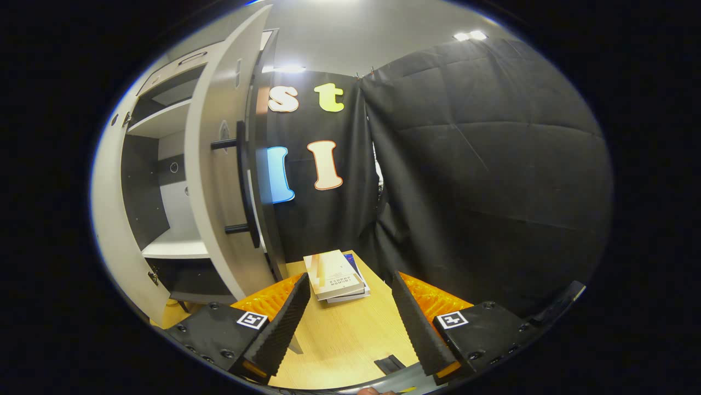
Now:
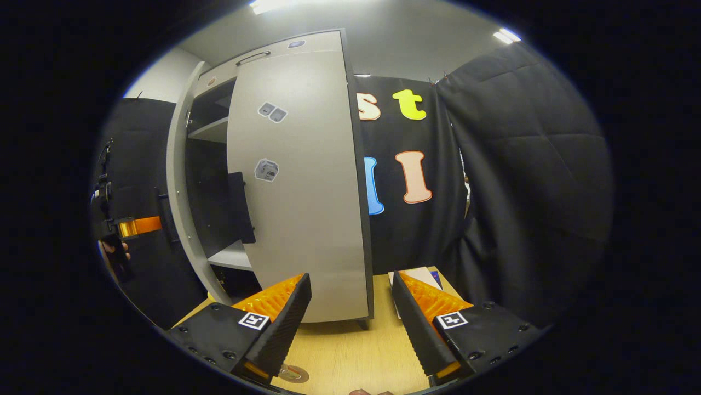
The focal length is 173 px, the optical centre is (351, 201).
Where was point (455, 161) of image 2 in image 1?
[367, 149]
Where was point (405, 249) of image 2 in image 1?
[320, 234]
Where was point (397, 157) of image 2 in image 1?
[309, 146]
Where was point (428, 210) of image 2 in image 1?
[341, 196]
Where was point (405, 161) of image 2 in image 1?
[317, 150]
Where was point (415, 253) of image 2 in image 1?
[330, 238]
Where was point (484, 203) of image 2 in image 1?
[394, 188]
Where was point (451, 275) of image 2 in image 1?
[371, 258]
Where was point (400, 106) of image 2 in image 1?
[319, 99]
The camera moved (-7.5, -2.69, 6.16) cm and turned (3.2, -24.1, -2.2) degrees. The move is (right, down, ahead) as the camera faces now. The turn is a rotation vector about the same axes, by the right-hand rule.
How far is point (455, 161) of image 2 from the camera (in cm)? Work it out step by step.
Same point in image 1: (367, 149)
Lens distortion: too large to triangulate
Depth ≈ 82.8 cm
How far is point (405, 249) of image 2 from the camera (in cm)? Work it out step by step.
Same point in image 1: (320, 234)
Lens distortion: too large to triangulate
Depth ≈ 89.0 cm
